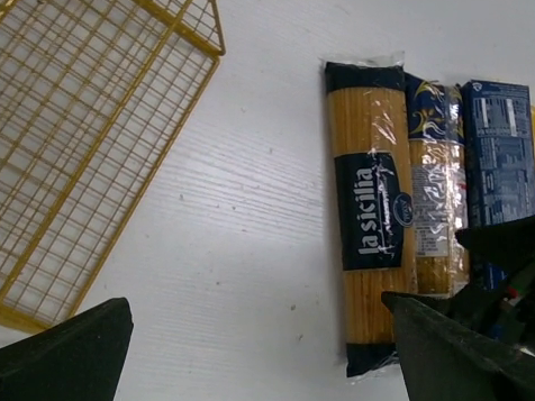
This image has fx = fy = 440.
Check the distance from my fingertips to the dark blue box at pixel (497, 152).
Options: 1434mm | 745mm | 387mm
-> 387mm
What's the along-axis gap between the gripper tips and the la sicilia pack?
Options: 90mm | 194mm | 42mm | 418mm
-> 194mm
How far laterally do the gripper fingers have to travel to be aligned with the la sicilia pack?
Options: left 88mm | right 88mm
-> right 88mm
